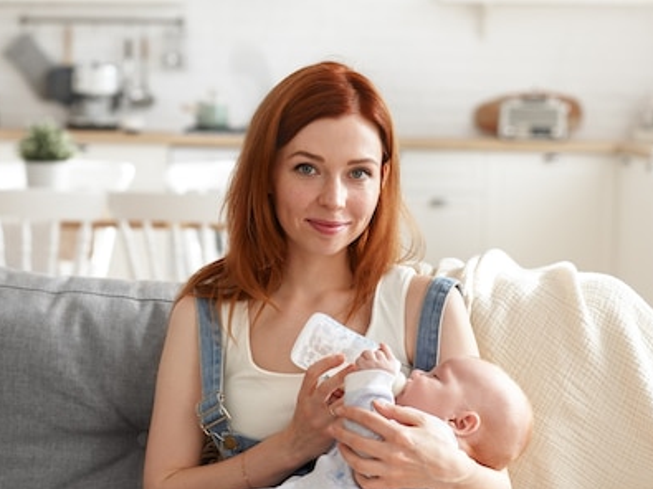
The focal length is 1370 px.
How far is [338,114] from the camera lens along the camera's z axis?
1.92 metres

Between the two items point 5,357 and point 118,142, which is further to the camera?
point 118,142

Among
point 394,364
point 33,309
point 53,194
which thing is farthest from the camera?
point 53,194

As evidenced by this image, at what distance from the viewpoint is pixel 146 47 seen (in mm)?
6804

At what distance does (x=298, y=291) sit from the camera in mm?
2030

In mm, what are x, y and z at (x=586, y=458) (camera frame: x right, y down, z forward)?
(381, 314, 2014)

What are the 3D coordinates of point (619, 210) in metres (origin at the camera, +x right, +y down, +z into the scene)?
(1.33, -0.15, 6.26)

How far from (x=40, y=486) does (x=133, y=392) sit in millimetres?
198

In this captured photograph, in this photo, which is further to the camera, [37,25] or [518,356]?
[37,25]

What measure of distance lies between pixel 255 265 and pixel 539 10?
4.94 metres

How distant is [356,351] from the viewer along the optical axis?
1.90 metres

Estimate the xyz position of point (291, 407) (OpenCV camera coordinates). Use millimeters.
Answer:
(-49, 232, 1949)

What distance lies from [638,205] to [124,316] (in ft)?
13.5

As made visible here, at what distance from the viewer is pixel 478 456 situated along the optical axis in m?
1.86

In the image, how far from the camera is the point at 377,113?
6.41ft

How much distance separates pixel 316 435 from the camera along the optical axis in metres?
1.80

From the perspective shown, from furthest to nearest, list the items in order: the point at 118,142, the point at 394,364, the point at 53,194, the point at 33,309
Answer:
the point at 118,142
the point at 53,194
the point at 33,309
the point at 394,364

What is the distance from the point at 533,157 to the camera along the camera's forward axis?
20.4 ft

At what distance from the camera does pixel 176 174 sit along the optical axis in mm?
4633

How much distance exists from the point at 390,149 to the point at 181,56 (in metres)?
4.93

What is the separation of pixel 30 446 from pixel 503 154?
439 cm

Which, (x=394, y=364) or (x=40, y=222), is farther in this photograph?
(x=40, y=222)

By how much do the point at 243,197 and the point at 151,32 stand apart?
16.3 feet
